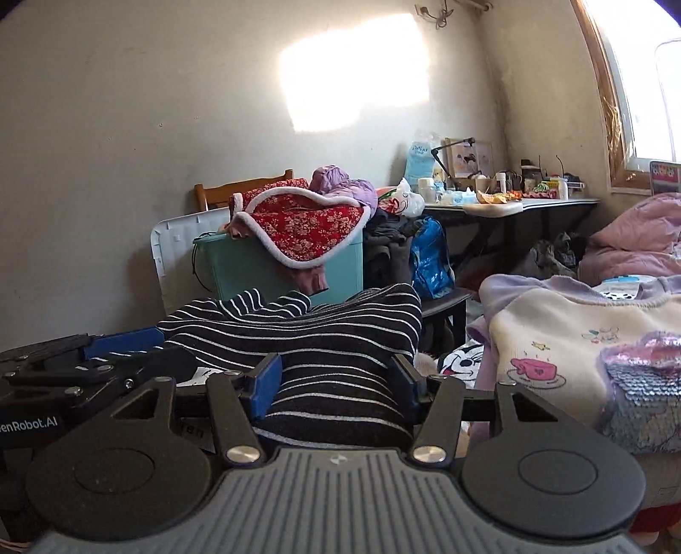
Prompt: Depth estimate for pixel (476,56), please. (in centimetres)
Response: Around 148.0 centimetres.

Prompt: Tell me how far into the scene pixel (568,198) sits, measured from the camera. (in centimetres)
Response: Around 120.7 centimetres.

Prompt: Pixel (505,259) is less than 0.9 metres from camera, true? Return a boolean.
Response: False

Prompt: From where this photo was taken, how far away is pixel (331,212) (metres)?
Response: Around 0.866 metres.

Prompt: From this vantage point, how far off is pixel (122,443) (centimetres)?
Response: Around 5.1 centimetres.

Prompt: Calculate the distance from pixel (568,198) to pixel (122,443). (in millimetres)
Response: Around 1723 millimetres.

